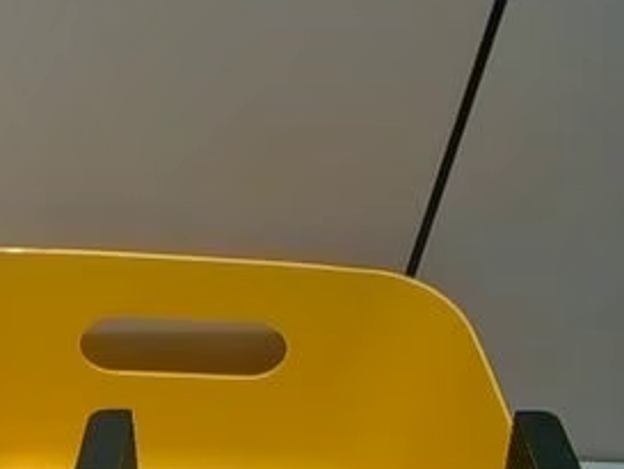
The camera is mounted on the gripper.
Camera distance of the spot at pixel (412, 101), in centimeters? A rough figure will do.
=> Depth: 31 centimeters.
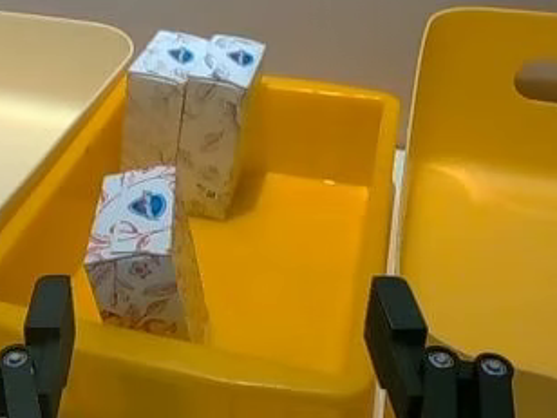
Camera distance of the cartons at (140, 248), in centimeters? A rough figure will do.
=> Depth: 28 centimeters.
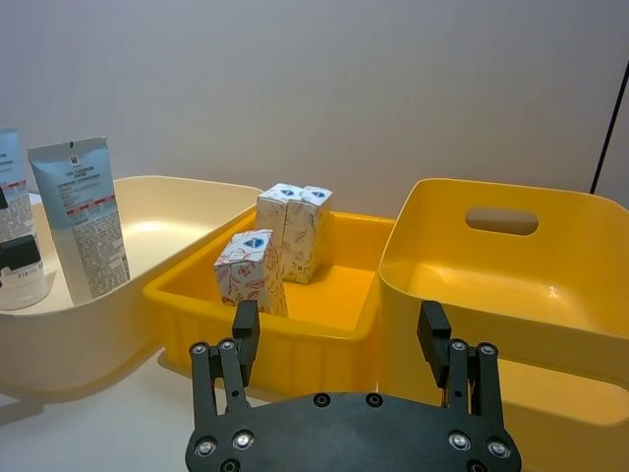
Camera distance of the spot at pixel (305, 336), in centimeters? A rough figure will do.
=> Depth: 25 centimeters.
